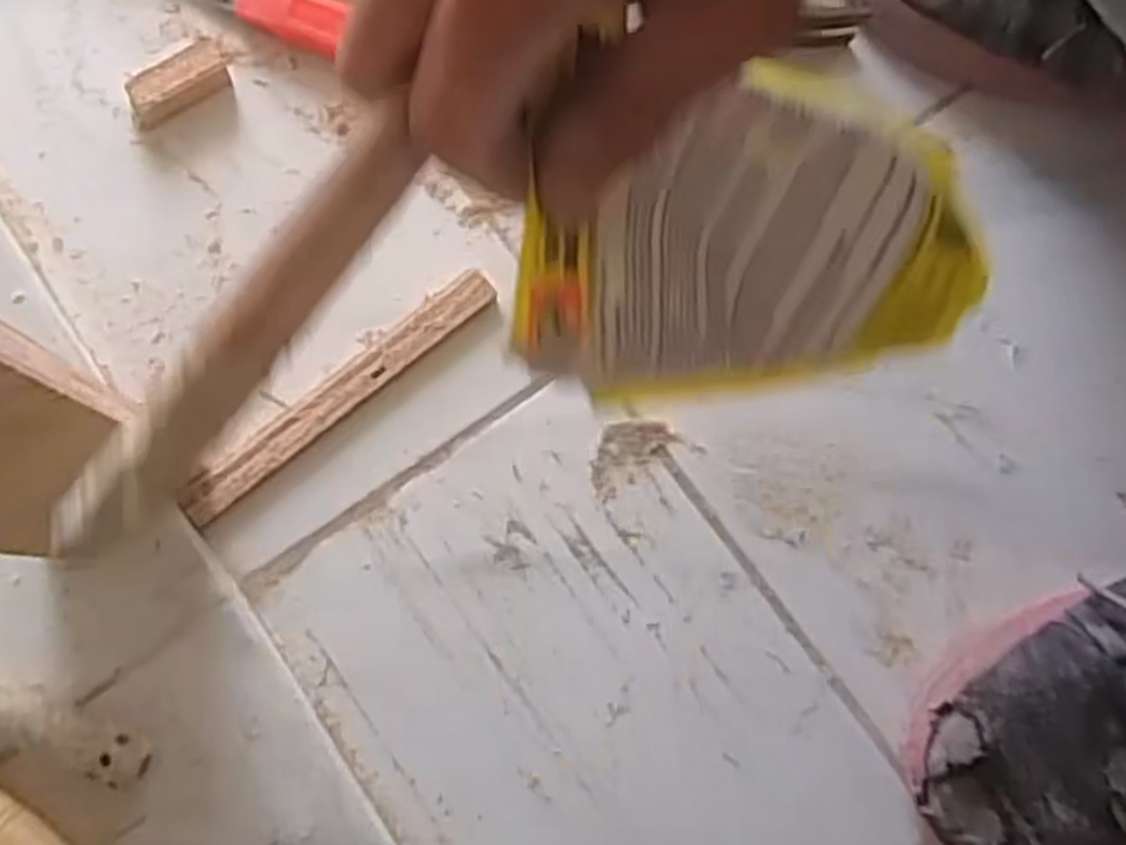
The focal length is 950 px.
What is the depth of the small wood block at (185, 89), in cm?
49.5
